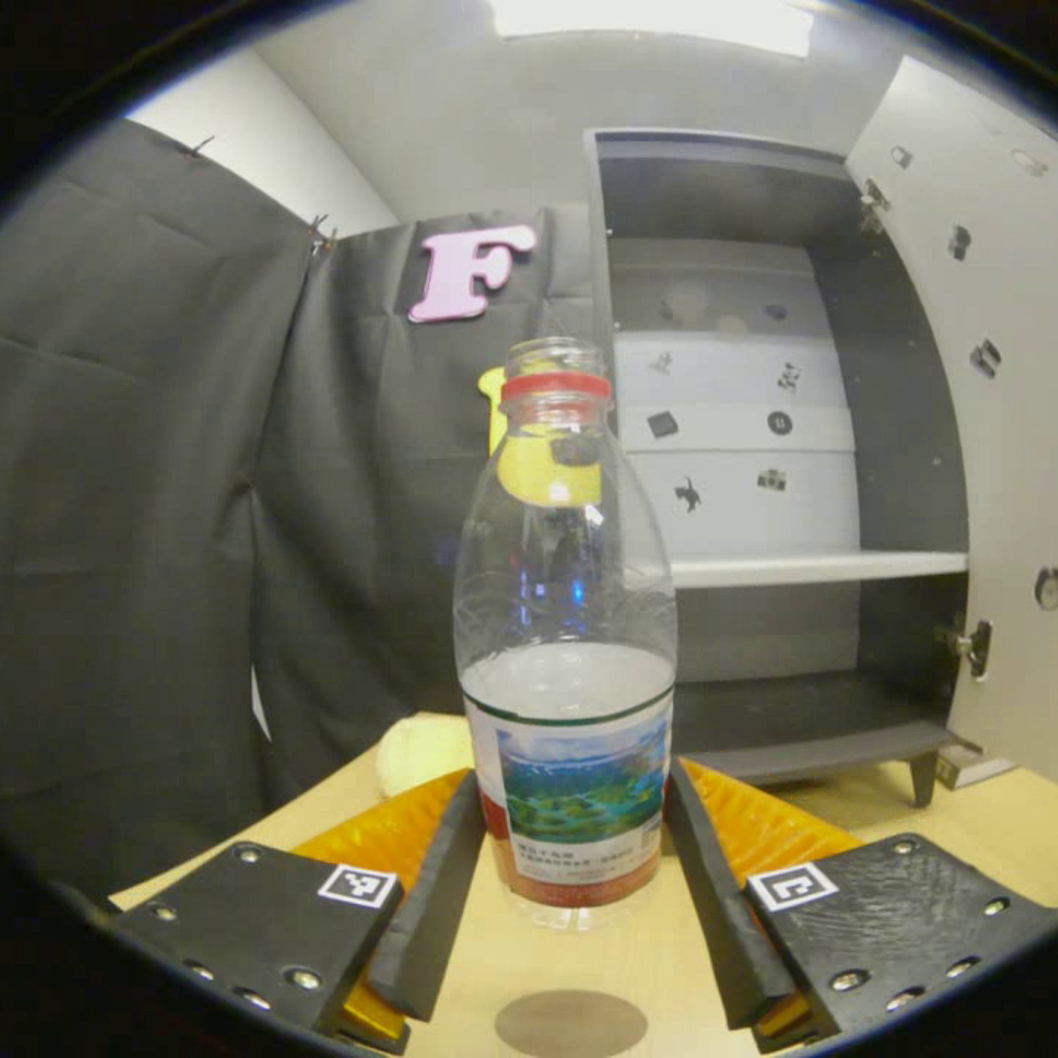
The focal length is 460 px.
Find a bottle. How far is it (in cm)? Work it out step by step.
Pixel: (562, 570)
Endpoints: (454, 623), (675, 623)
Span in the image = 675 - 454 = 221 px
Actual span: about 5.6 cm
Distance = focal length * actual span / span in the image = 460 * 5.6 / 221 = 11.7 cm
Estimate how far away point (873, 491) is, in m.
0.584
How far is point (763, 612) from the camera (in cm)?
60.9
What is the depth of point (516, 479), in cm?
11.4
